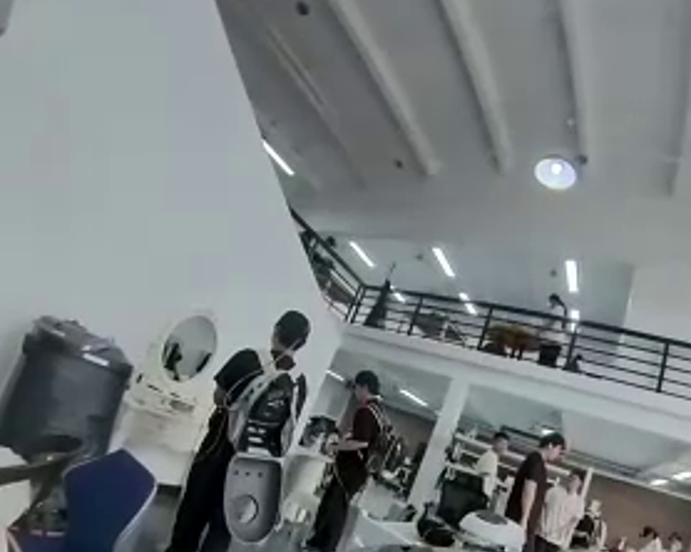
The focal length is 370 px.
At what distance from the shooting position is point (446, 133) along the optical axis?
6.419 metres

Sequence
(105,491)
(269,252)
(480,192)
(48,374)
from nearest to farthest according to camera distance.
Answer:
(105,491), (48,374), (269,252), (480,192)

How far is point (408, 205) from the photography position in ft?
24.984

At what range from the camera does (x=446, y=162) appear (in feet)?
23.139

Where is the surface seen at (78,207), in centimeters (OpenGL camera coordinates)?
(-164.6, 48.6, -217.7)

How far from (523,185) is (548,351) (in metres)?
3.111

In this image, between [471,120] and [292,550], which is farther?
[471,120]

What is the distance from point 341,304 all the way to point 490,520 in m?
5.557

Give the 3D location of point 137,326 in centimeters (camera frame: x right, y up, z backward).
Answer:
(-147.8, -30.7, -253.7)

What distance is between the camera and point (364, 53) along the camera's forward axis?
5.428 metres

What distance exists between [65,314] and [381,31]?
5.298 meters

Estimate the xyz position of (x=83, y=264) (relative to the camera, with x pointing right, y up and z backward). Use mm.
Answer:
(-1658, 137, -2224)

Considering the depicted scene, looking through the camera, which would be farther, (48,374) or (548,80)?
(548,80)

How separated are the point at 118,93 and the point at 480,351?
492.1cm

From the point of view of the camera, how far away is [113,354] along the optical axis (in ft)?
5.671

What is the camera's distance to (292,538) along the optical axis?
268.3cm

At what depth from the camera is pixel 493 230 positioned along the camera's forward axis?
21.427 feet

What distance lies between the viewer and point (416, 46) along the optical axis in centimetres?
520.5

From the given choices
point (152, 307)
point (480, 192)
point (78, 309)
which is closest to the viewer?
point (78, 309)

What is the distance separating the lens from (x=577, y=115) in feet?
15.469

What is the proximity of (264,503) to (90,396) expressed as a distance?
1.010 m

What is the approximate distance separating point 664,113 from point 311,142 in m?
6.117
